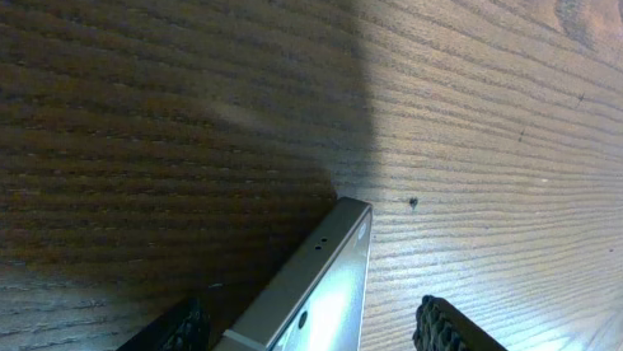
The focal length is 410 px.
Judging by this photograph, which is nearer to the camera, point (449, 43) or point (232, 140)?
point (232, 140)

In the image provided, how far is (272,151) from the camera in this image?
3.55 inches

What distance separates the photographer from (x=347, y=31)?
0.290 feet

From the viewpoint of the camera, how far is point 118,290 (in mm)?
83

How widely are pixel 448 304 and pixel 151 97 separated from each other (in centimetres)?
7.1

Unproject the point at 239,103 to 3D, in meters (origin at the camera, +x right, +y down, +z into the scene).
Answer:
(-0.014, -0.014, 0.081)

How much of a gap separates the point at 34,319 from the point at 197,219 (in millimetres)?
34

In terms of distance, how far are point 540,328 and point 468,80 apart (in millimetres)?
214

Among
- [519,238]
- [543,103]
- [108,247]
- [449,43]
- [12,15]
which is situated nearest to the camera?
[12,15]

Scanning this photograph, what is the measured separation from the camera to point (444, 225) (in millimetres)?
142

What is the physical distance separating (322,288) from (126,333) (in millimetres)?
44

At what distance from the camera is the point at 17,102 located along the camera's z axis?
6.1 centimetres

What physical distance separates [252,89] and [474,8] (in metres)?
0.066

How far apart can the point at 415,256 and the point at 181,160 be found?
9.0cm

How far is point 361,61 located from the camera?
0.094m

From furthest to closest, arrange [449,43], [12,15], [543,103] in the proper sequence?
[543,103] → [449,43] → [12,15]

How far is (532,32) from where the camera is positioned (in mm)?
126

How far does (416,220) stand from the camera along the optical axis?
132 mm

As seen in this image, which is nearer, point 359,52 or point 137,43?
point 137,43

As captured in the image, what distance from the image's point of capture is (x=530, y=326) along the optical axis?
245mm

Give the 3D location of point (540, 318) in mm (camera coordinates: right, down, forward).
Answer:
(141, 88, 251)

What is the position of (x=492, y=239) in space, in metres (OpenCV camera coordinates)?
(0.074, 0.026, 0.168)
